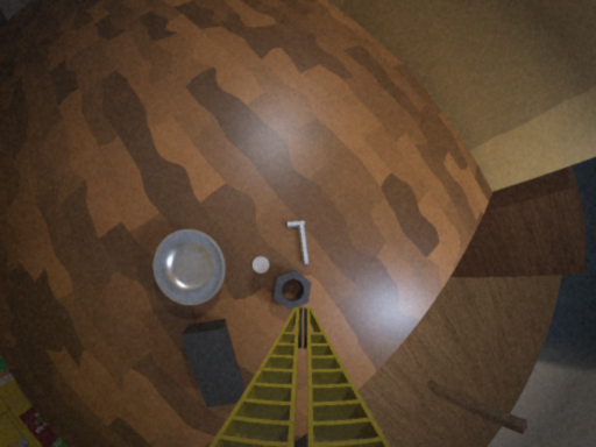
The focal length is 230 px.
Find the depth of the surface at (440, 111). 39.7 cm
camera to the coin seen at (260, 264) distance pls 25.6 cm
the depth at the surface at (440, 252)? 33.0 cm
Is the nut seen at (300, 295) nearer than 10 cm to the camera or not? (yes/no) No
Give me the range from the camera to the surface at (234, 15). 31.0 cm
